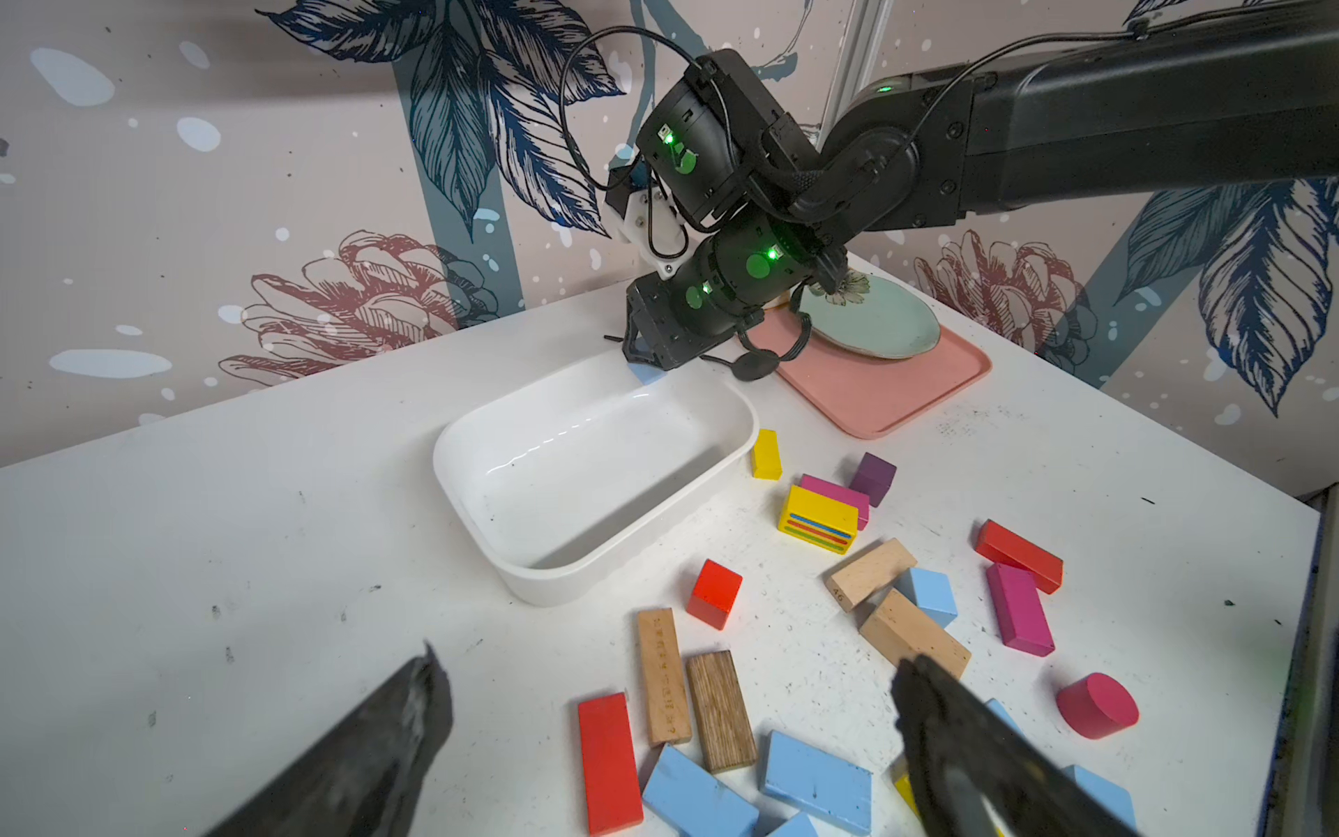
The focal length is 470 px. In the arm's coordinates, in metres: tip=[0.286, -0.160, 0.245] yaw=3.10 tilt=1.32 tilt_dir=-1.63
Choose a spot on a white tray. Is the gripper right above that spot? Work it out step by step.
White tray: at (588, 460)
Spot straight below the gripper: below the image
Error right in the image ~ -0.053 m
Error up in the image ~ 0.258 m
Image right, in the arm's axes = (cos(yaw), sin(yaw)) = (cos(3.10), sin(3.10)) = (-0.999, 0.042)
Image up, in the arm's axes = (-sin(yaw), cos(yaw)) = (-0.042, -0.999)
Move = error right * image right + error up * image up = -0.053 * (-0.999, 0.042) + 0.258 * (-0.042, -0.999) = (0.042, -0.260) m
Goal = tip + move = (0.286, -0.160) + (0.042, -0.260) = (0.328, -0.420) m
Distance to move = sqrt(0.042**2 + (-0.260)**2) = 0.263 m
Lined up (within 0.02 m)? 0.263 >= 0.02, so no
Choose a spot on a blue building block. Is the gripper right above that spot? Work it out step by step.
Blue building block: at (923, 585)
Spot straight below the gripper: below the image
Error right in the image ~ 0.208 m
Error up in the image ~ 0.143 m
Image right, in the arm's axes = (cos(yaw), sin(yaw)) = (cos(3.10), sin(3.10)) = (-0.999, 0.042)
Image up, in the arm's axes = (-sin(yaw), cos(yaw)) = (-0.042, -0.999)
Move = error right * image right + error up * image up = 0.208 * (-0.999, 0.042) + 0.143 * (-0.042, -0.999) = (-0.214, -0.134) m
Goal = tip + move = (0.286, -0.160) + (-0.214, -0.134) = (0.072, -0.294) m
Distance to move = sqrt((-0.214)**2 + (-0.134)**2) = 0.252 m
Lined up (within 0.02 m)? 0.252 >= 0.02, so no
